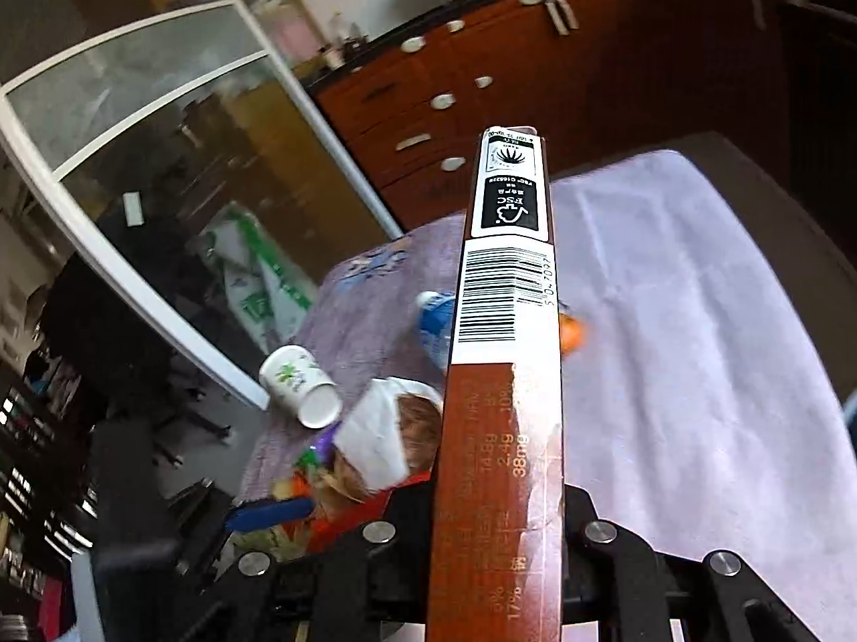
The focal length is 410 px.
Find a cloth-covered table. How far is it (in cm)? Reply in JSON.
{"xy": [696, 337], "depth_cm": 29.2}
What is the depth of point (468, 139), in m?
1.268
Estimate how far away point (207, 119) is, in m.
0.762
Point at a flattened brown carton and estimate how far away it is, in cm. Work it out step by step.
Location: (502, 390)
Opposite edges: (440, 449), (561, 455)
Size in pixels = √((561 − 440)² + (455 − 449)²) = 121 px
Actual size ≈ 2.3 cm
Distance = focal length × actual size / size in pixels = 410 × 2.3 / 121 = 7.8 cm
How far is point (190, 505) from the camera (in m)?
0.180
